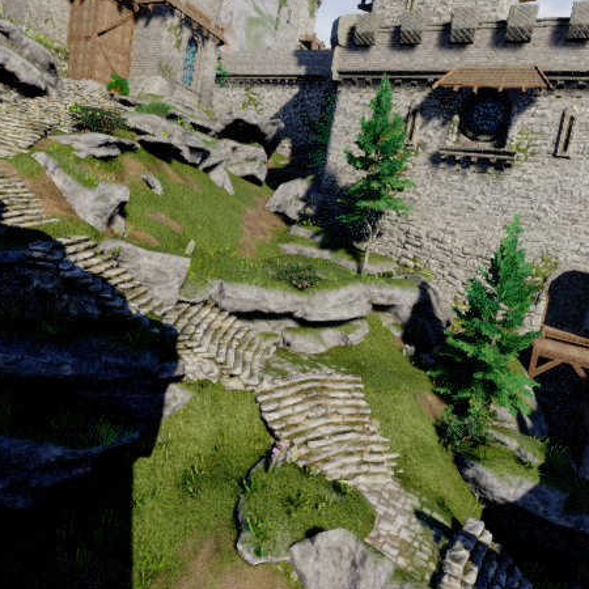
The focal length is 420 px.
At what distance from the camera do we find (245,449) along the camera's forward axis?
13.0 m

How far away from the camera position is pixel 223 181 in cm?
2630

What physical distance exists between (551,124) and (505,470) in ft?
59.4

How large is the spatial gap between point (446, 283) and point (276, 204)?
41.8 ft

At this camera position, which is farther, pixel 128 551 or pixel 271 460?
pixel 271 460

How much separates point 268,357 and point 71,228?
842 cm

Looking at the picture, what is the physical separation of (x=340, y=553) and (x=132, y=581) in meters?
4.55

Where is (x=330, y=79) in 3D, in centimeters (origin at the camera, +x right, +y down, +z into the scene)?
(245, -1454, 2691)

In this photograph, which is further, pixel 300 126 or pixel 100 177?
pixel 300 126

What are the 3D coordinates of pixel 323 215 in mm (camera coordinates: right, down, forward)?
(2020, -5370, 27556)

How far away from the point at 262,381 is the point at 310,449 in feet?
8.99

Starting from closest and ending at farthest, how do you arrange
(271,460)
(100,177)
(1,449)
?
1. (1,449)
2. (271,460)
3. (100,177)

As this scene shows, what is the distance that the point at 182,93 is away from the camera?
32.4m

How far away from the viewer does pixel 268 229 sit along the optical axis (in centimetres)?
2627

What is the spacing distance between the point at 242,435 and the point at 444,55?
23.4m

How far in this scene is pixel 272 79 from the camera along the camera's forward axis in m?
43.6

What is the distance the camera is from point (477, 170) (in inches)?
921

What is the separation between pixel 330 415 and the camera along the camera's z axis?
48.2 feet

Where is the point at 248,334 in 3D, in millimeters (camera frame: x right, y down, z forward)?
(-1823, 1535, 17221)

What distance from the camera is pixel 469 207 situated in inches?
938

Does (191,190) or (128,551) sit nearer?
(128,551)

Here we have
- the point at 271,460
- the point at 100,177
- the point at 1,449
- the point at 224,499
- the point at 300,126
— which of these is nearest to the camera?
the point at 1,449

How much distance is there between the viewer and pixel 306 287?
18554 millimetres
